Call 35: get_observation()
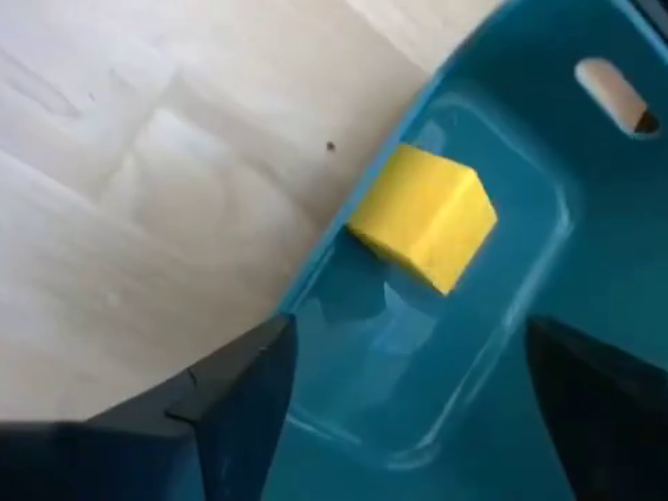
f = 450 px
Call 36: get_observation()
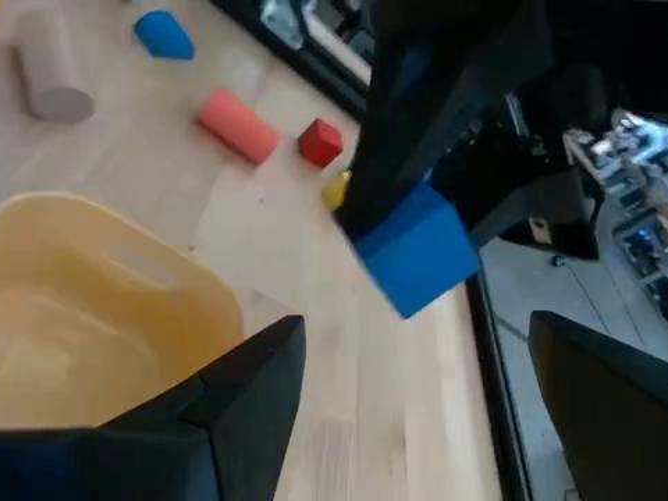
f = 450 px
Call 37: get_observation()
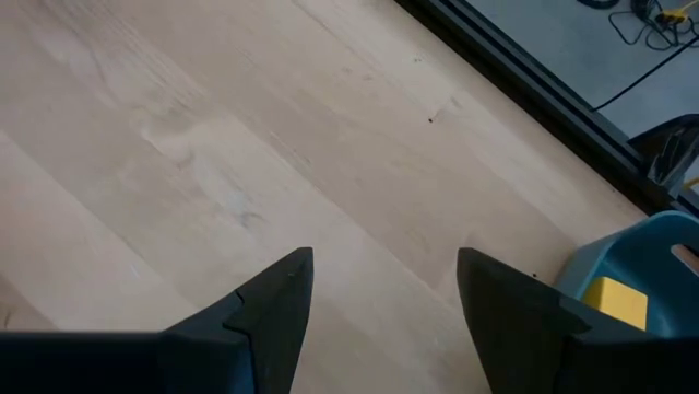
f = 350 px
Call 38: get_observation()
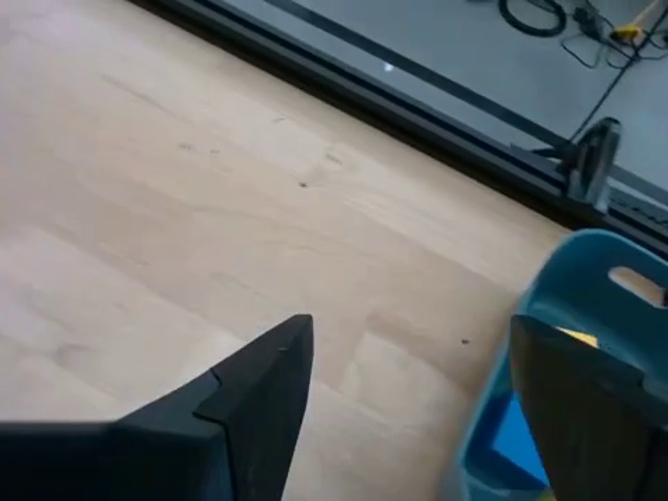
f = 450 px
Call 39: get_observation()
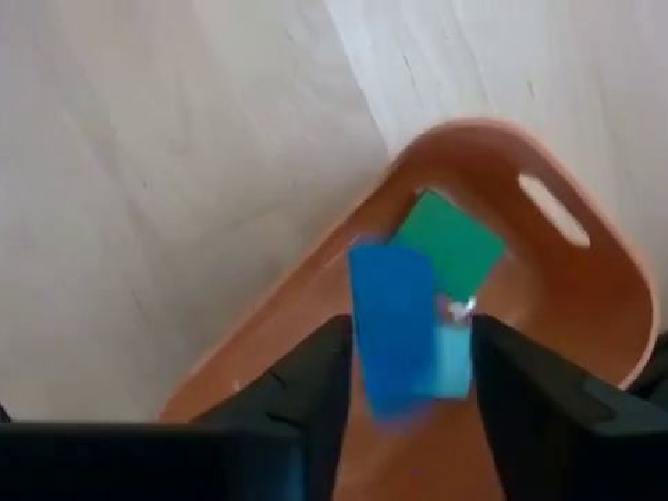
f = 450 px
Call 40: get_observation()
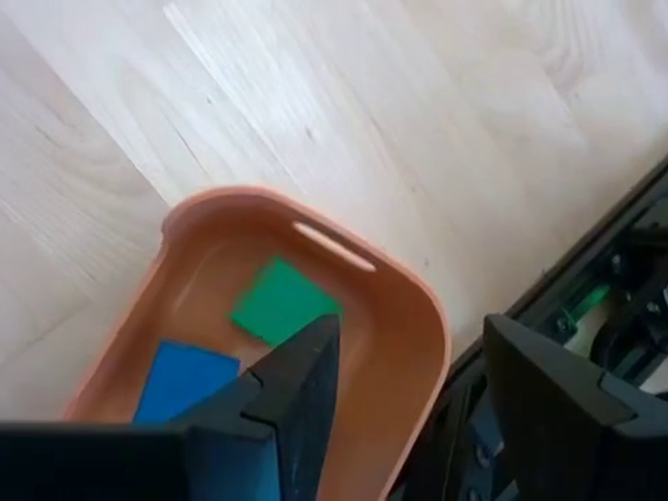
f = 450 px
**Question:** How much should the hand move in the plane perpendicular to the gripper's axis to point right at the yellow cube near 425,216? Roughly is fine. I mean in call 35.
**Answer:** About 0cm to the right and 2cm up.

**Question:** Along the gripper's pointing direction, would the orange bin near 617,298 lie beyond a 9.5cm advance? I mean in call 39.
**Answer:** nope

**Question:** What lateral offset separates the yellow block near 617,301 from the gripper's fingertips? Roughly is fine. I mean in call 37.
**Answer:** About 14cm to the right, I think.

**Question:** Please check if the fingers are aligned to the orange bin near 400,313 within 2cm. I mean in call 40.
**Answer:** nope

